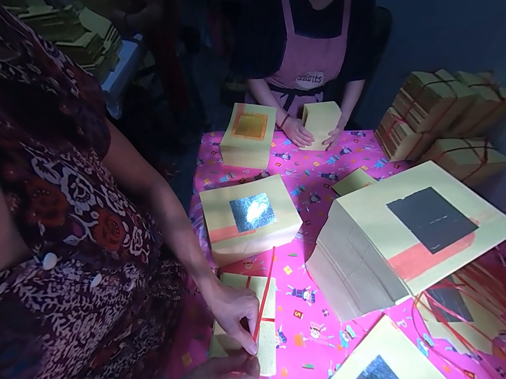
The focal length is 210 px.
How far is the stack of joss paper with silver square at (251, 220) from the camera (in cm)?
60.2
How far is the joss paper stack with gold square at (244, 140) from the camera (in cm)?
79.7
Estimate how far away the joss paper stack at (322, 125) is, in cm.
81.6
